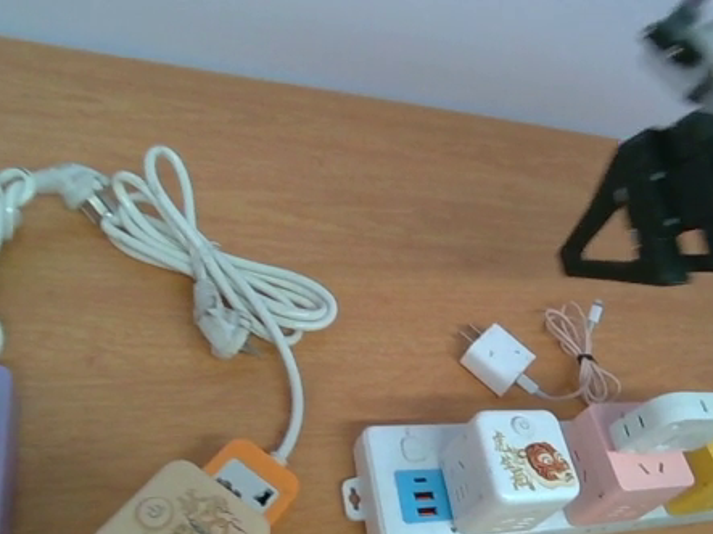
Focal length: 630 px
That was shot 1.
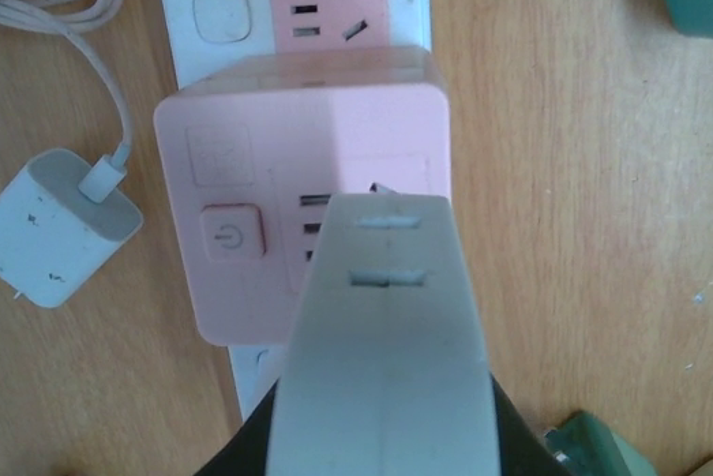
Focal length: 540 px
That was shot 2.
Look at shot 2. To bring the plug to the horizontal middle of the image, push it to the right.
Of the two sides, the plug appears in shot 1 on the right.
